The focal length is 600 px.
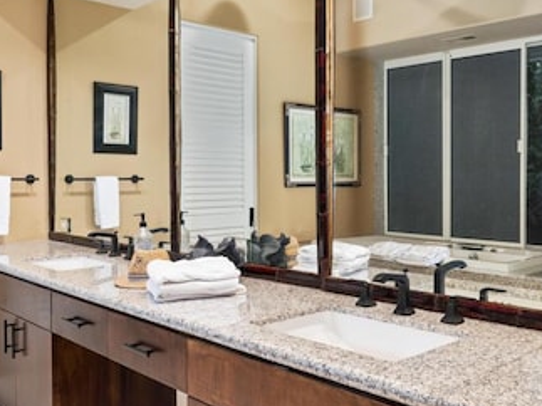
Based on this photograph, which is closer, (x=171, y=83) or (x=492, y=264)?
(x=492, y=264)

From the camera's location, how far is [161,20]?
308cm

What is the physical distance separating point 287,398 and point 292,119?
4.00 feet

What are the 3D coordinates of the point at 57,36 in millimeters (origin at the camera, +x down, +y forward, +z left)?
(-1032, 3839, 1295)

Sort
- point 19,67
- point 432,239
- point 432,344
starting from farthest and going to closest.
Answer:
1. point 19,67
2. point 432,239
3. point 432,344

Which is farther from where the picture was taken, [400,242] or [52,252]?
[52,252]

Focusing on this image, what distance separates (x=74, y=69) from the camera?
12.2ft

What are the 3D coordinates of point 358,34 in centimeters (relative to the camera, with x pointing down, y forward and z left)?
(-60, 208, -31)

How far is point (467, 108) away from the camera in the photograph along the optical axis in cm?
182

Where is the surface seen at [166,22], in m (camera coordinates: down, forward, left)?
(-0.90, 3.03, 0.51)

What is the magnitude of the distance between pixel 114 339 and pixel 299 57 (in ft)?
3.96

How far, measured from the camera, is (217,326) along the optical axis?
1678mm

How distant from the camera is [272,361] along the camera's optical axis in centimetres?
147

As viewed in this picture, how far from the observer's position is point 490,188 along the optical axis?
1.75 m

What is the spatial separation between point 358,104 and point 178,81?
1.19 m

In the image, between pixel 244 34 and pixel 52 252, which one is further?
pixel 52 252

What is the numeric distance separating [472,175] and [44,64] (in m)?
3.00

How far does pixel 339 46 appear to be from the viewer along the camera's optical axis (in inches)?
83.6

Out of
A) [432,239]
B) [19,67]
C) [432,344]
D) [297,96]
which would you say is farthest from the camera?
[19,67]

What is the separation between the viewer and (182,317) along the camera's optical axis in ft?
5.90

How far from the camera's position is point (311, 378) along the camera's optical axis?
53.5 inches

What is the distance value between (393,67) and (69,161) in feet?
7.85

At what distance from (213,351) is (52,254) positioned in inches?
78.2
